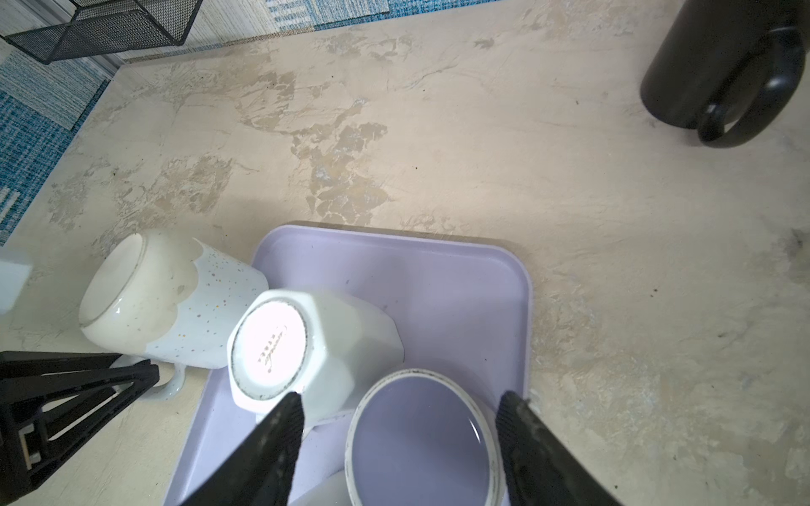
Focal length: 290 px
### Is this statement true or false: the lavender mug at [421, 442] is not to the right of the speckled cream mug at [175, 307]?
false

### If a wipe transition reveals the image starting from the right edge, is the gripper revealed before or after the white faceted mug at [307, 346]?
before

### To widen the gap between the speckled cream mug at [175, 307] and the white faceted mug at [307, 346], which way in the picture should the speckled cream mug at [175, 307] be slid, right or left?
left

